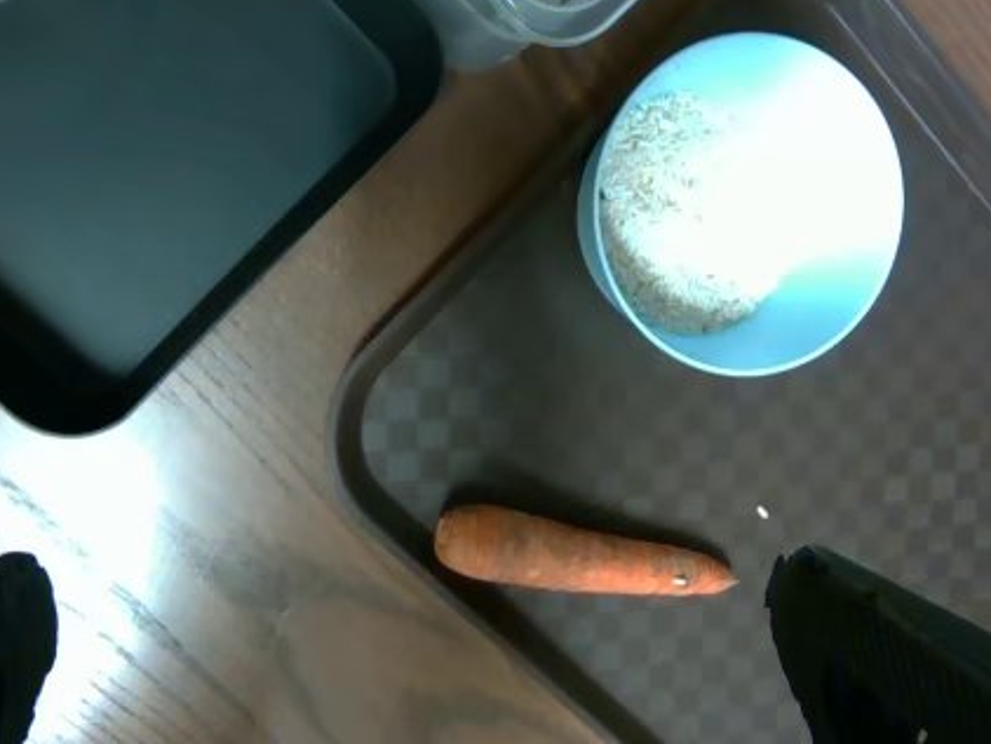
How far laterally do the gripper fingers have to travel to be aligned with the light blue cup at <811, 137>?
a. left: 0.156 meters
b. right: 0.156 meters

b

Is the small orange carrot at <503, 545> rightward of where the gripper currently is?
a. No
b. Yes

b

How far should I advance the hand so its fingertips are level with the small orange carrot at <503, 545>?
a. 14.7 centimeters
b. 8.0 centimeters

a

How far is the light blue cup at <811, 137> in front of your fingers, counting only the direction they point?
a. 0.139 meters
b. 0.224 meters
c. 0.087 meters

b

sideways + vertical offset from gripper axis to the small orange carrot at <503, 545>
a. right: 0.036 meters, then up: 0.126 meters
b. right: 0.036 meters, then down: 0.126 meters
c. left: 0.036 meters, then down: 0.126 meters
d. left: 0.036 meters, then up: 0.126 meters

b

